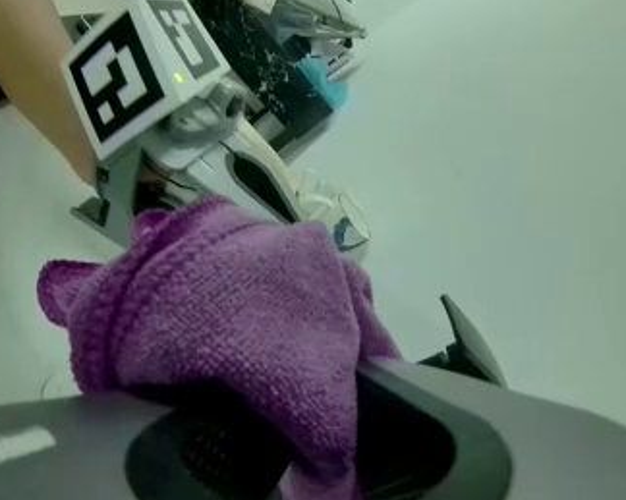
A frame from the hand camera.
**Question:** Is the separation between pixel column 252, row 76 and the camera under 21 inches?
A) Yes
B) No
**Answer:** B) No

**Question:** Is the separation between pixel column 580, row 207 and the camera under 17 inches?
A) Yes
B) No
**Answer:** A) Yes

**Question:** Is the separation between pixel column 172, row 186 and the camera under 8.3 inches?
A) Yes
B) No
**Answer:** A) Yes

